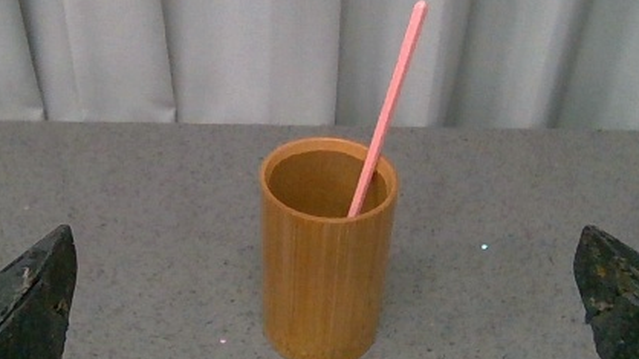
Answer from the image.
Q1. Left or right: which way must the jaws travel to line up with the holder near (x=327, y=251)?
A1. right

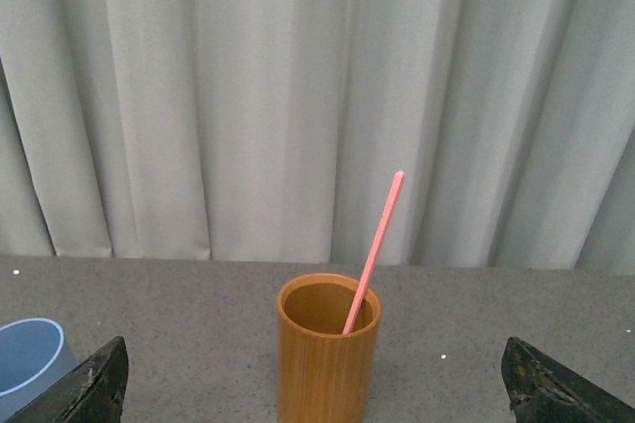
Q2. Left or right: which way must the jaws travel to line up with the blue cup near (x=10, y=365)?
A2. left

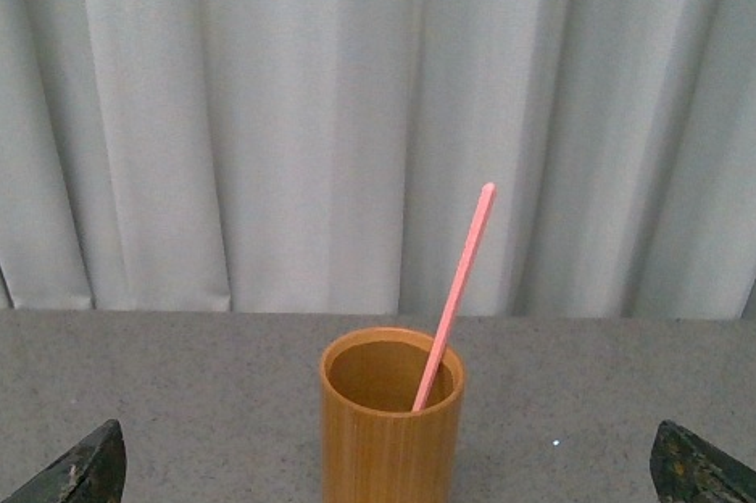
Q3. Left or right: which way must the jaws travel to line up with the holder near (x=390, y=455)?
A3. right

